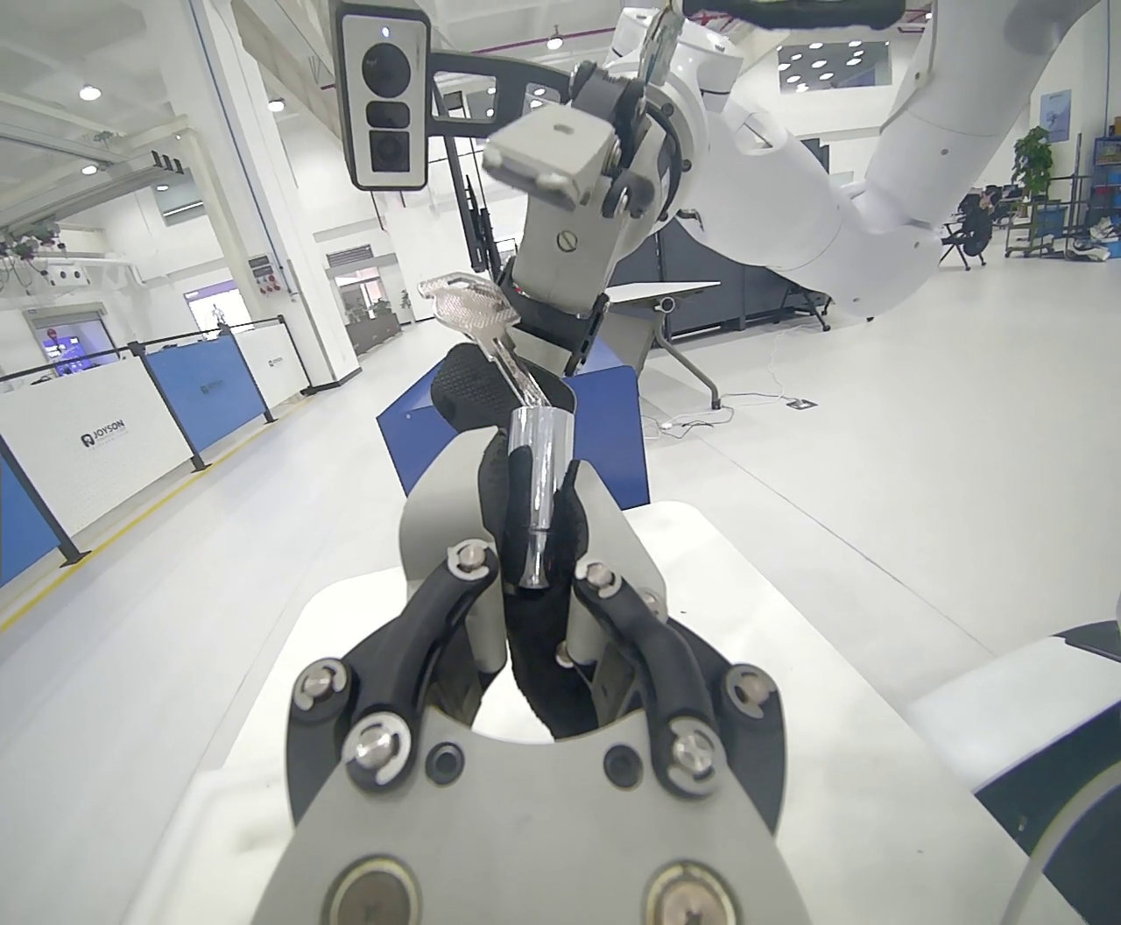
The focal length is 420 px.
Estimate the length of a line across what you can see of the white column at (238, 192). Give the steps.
Actual size ≈ 103.1 cm
Edge pixels: (204, 204), (291, 174)
Size in pixels = √((291 − 204)² + (204 − 174)²) = 92 px
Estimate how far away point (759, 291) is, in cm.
393.2
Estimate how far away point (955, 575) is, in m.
1.126
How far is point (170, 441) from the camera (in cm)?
342.7
